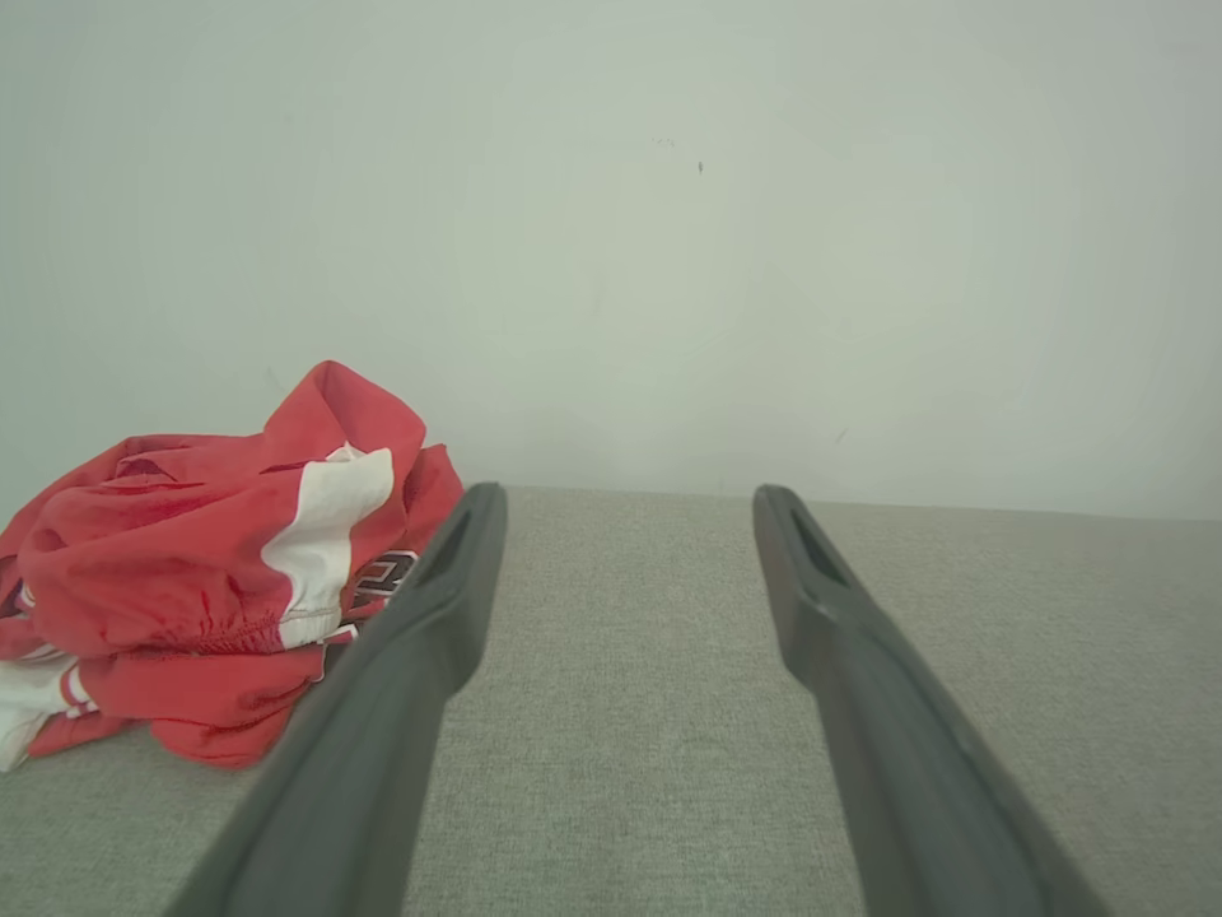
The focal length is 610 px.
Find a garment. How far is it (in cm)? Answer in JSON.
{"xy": [206, 558], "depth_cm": 22.5}
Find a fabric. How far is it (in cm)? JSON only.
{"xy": [1169, 657], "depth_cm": 32.6}
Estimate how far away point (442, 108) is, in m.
0.522
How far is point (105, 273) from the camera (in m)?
0.564
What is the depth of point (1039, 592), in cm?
37.8
